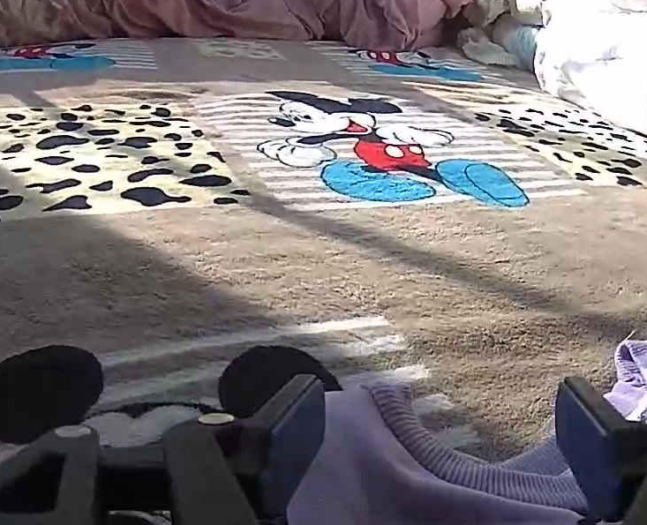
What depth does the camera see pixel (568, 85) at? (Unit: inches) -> About 38.8 inches.
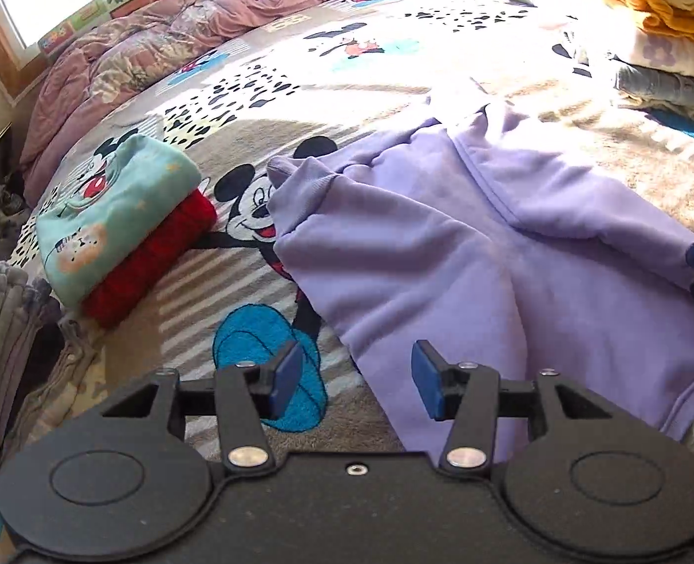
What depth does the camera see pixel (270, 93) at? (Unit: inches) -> About 23.5 inches.
